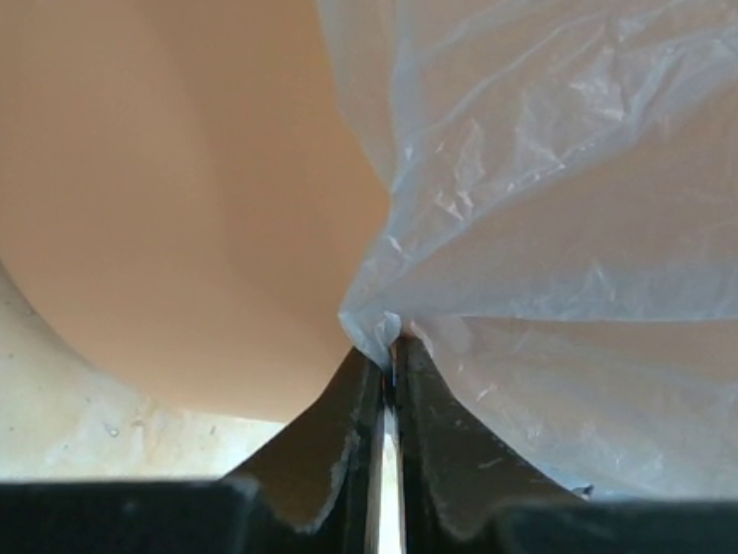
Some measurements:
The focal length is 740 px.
Compute the depth of pixel (115, 47) in camera coordinates. Use millimeters.
Answer:
171 mm.
Pixel (427, 406) — depth? Use millimeters.
Answer:
106 mm.
Which of these two is further from the camera: pixel (96, 346), pixel (421, 41)?
Answer:
Pixel (96, 346).
How far would I have to move to get from pixel (115, 47) to pixel (421, 41) in a straight line? Use millimeters.
Answer:
76 mm.
In this picture, how far from the camera is pixel (427, 41)? Use millimeters.
Answer:
139 mm.
Please tell me the depth of pixel (419, 322) as seen from the camera. Use millimeters.
Answer:
146 mm.
Distance of pixel (626, 151) from the lens? Use millimeters.
Answer:
140 mm.
